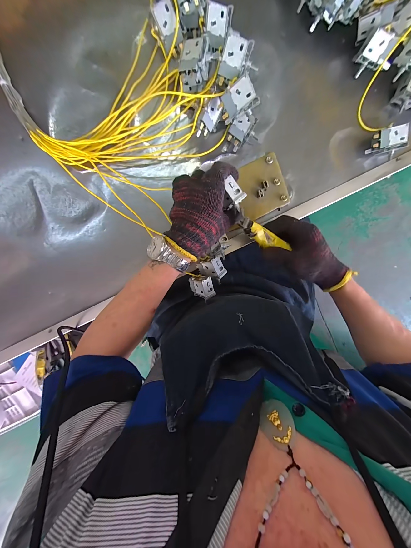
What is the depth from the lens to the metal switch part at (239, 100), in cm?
28.7
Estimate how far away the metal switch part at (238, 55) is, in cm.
27.8
